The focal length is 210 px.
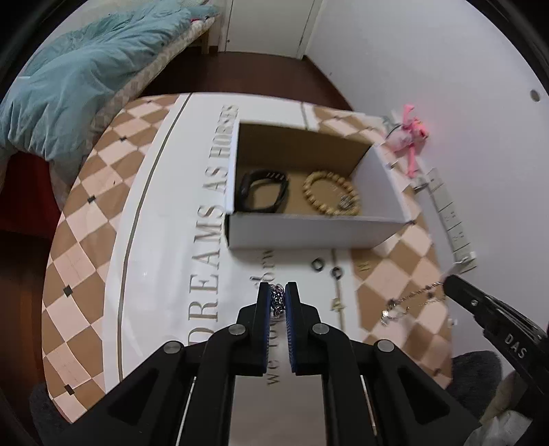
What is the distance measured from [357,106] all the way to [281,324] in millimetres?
1429

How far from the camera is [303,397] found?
15.7 cm

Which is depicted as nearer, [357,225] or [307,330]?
[307,330]

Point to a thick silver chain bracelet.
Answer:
(277, 298)

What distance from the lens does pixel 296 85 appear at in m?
1.362

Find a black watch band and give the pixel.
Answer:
[264,189]

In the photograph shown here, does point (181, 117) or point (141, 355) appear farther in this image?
point (181, 117)

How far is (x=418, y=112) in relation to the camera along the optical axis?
68.4 centimetres

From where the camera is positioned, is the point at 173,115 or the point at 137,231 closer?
the point at 137,231

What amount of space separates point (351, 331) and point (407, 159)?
0.891m

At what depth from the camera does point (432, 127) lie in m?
0.634

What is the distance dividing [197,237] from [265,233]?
0.077 m

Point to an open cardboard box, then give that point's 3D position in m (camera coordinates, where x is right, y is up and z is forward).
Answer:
(309, 230), at (0.029, 0.003, 0.183)

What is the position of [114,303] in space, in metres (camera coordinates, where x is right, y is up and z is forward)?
(-0.161, -0.070, 0.156)

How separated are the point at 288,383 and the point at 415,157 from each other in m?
0.964

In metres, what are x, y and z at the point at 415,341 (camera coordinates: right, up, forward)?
(0.182, -0.140, 0.202)

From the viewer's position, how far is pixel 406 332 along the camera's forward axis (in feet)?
0.676

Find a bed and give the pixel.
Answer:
[69, 86]

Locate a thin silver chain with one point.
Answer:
(392, 303)

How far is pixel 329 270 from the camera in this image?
0.223 m

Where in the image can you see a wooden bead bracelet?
[331,194]

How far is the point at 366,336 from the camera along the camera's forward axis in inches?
7.73

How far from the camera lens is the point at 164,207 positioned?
0.214 meters
